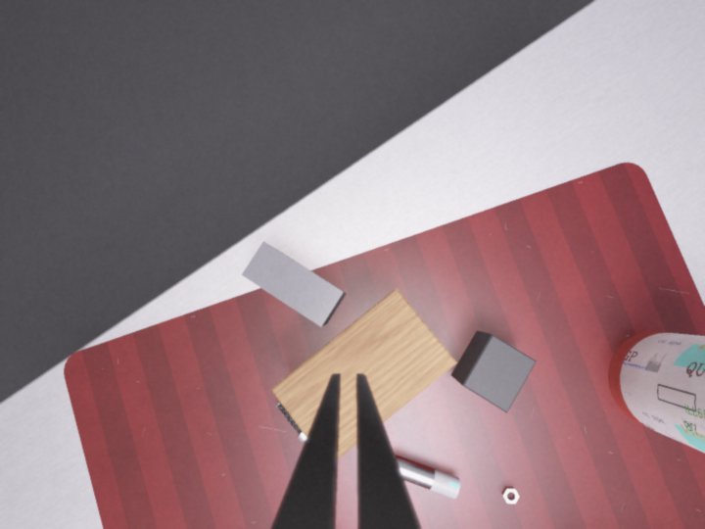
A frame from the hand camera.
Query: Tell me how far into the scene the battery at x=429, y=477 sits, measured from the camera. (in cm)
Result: 28.8
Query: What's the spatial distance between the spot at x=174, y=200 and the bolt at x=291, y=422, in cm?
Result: 90.5
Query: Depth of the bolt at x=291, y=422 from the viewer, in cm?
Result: 30.3
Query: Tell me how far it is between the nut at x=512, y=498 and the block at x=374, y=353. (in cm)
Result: 15.8
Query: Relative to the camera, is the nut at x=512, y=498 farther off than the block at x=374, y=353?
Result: Yes
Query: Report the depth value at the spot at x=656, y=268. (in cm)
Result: 30.9
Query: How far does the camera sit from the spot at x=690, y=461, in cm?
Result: 29.4
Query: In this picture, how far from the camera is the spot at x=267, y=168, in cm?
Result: 105.3
